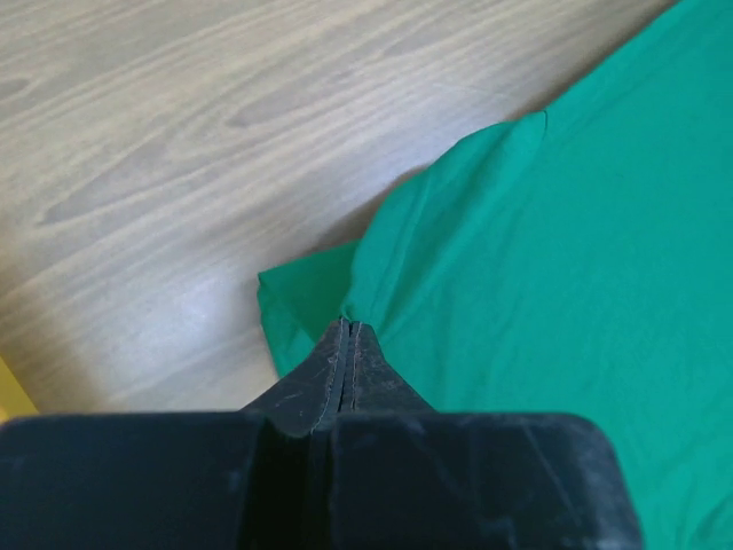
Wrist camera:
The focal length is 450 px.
Pixel (x=354, y=122) sits 294 mm from the camera.
Pixel (x=196, y=245) sits 273 mm from the camera.
Pixel (x=552, y=383) lies at roughly 332 mm from the camera.
A string stretched from pixel (x=580, y=378) to pixel (x=196, y=245) would measure 290 mm.
Comparing how far pixel (x=29, y=196) and pixel (x=470, y=363) are from the camera, the nearer is pixel (x=29, y=196).
